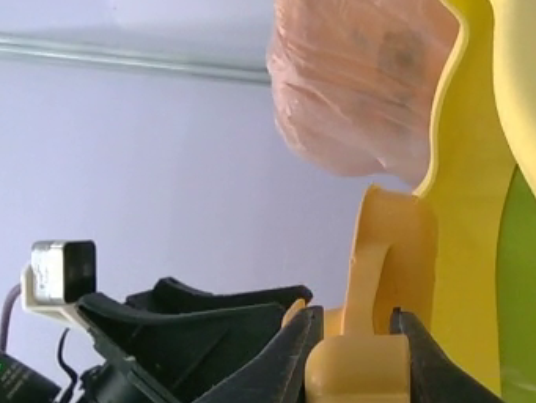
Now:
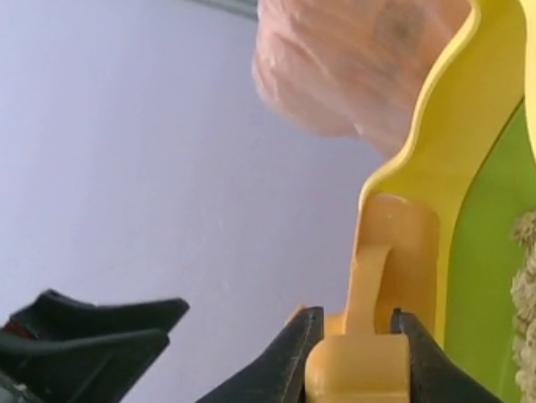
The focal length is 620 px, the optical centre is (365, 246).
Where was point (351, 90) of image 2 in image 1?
[366, 124]
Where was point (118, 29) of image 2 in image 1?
[175, 118]
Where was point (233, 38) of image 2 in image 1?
hidden
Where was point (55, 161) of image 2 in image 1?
[131, 247]
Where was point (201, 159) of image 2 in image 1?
[263, 227]
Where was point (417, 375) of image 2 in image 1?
on the gripper
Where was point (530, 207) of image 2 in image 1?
out of view
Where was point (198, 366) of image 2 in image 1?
out of view
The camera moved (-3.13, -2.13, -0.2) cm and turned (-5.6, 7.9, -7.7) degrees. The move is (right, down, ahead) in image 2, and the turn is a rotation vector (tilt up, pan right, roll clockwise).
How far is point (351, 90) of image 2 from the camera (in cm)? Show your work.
Same point in image 1: (366, 124)
Lens distortion: small
Corrected for the turn = (366, 124) rotated by (5.6, -7.9, 7.7) degrees = (300, 54)
Shift in x = 300 - 351 = -51 px
Pixels from centre = 300 - 365 = -65 px
Depth = (focal length × move right - pixels from centre × move ahead) / shift = (620 × (-3.13) - (-65) × (-0.2)) / (-51) = (-1940.6 - 13) / (-51) = -1953.6 / (-51) = 38.3 cm
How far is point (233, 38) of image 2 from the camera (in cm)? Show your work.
Same point in image 1: hidden, so can't triangulate
Depth by eye ≈ 97.5 cm
